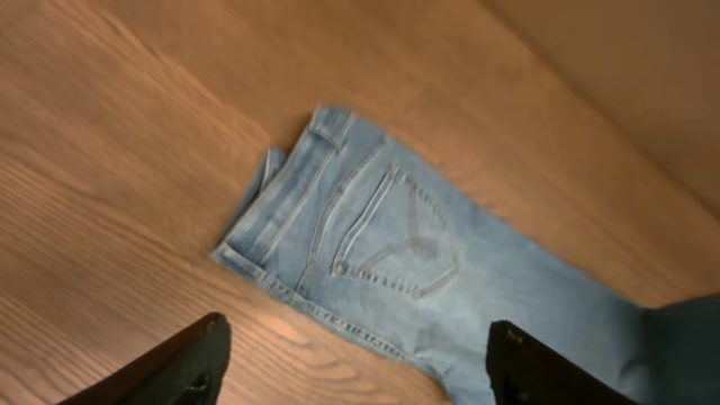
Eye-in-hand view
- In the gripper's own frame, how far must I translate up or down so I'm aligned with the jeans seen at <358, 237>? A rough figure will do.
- Move 16 centimeters down.
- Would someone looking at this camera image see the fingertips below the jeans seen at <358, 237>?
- Yes.
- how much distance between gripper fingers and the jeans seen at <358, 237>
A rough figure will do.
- About 35 centimeters straight-line.
